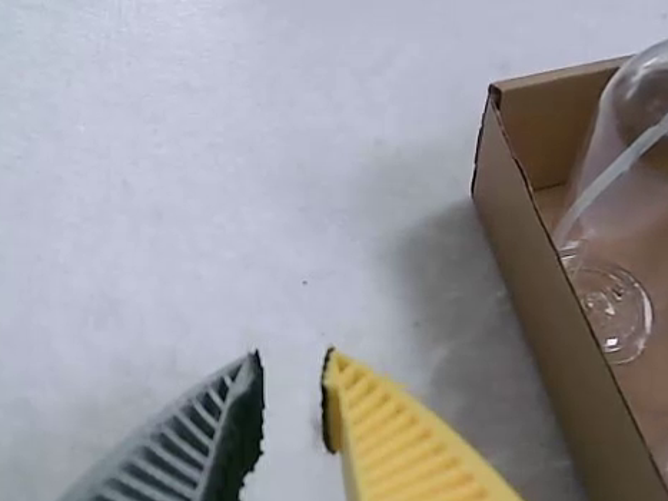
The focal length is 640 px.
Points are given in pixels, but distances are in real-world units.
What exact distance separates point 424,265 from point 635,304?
65mm

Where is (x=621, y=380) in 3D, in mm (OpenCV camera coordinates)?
(83, 37, 190)

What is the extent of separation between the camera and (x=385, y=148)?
24.3 centimetres

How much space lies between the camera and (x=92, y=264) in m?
0.221

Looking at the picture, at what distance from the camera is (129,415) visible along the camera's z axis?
19.1 centimetres

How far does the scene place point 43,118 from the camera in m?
0.260

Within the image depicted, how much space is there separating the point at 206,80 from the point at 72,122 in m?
0.057

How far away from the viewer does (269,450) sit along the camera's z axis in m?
0.185

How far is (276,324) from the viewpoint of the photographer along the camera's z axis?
0.206 meters

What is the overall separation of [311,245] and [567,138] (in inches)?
3.50

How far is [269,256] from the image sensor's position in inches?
8.65

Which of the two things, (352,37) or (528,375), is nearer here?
(528,375)

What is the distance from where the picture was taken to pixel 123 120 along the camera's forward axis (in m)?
0.257

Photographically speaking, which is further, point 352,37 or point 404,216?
point 352,37

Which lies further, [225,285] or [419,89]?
[419,89]

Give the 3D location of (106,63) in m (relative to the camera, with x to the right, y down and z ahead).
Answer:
(-0.098, -0.081, 0.276)

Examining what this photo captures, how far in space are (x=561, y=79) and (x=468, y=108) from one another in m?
0.066
